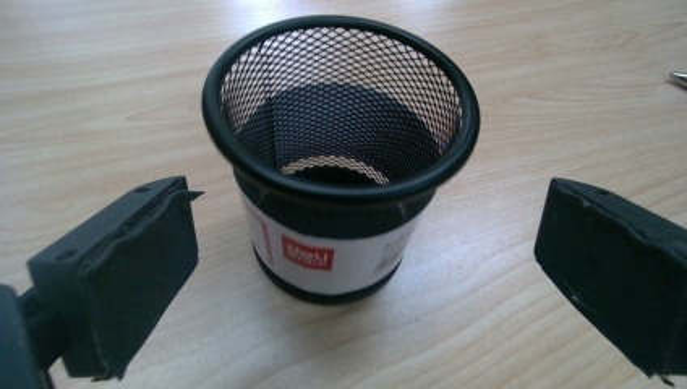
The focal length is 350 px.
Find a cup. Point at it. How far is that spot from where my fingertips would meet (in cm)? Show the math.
Where the fingertips would meet: at (375, 200), depth ≈ 11.2 cm
Cup: at (342, 109), depth ≈ 17.2 cm
Ahead = object depth − fingertip depth = 17.2 − 11.2 = 6.0 cm
Right of the fingertips ≈ -1.0 cm
Down from the fingertips ≈ -4.4 cm
Straight-line distance = √(ahead² + right² + down²) = √(6.0² + (-1.0)² + (-4.4)²) = 7.5 cm
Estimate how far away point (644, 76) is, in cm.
30.9
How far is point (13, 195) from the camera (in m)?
0.194
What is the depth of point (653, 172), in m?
0.243
